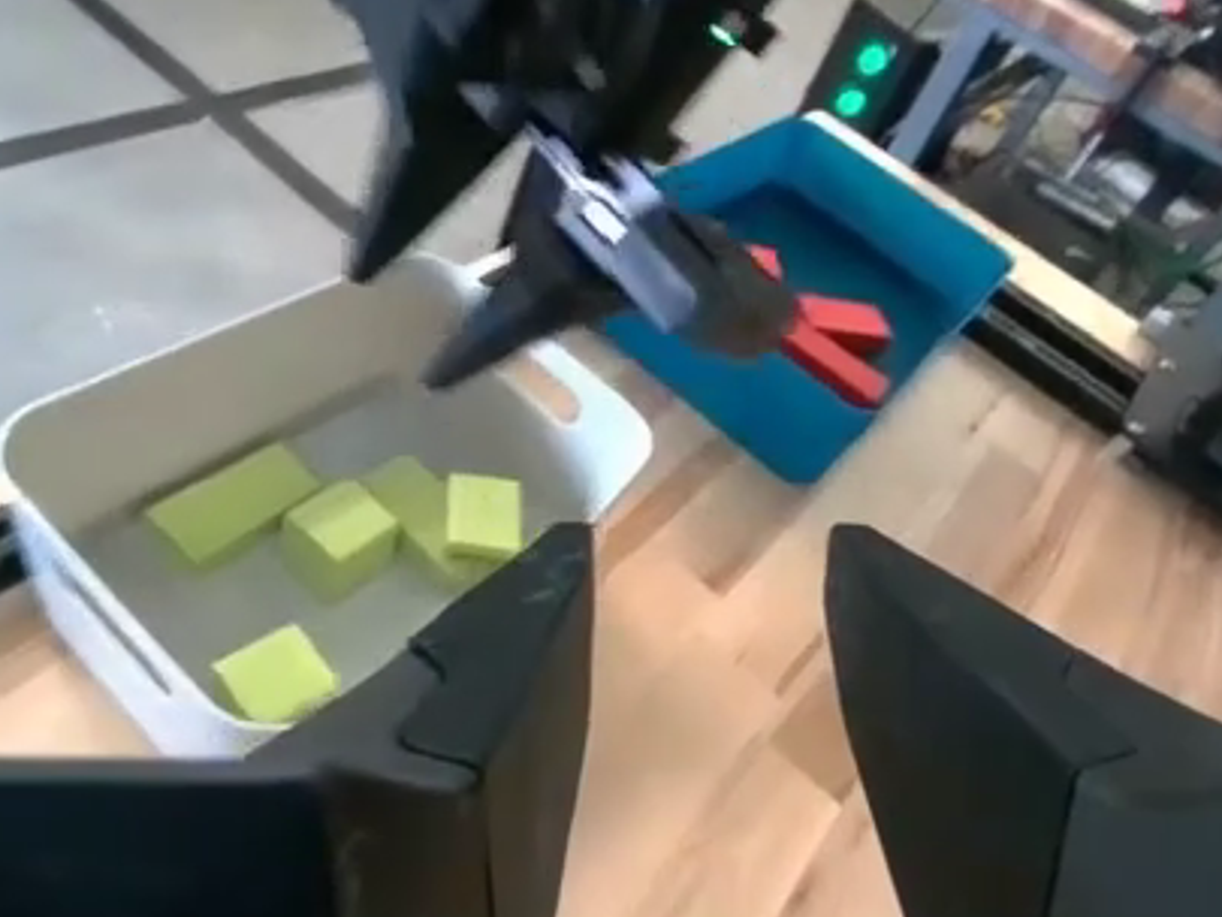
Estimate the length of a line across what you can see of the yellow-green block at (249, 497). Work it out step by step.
Actual size ~ 5.7 cm
Endpoints: (172, 541), (303, 467)
Size in the image = sqrt((303 - 172)**2 + (541 - 467)**2) = 150 px
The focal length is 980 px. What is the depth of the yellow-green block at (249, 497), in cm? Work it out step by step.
Depth = focal length * actual size / size in the image = 980 * 5.7 / 150 = 37.2 cm
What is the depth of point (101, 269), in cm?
162.0
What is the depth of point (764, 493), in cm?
50.2
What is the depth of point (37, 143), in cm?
181.0
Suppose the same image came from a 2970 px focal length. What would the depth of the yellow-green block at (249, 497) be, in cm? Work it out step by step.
Depth = focal length * actual size / size in the image = 2970 * 5.7 / 150 = 112.9 cm
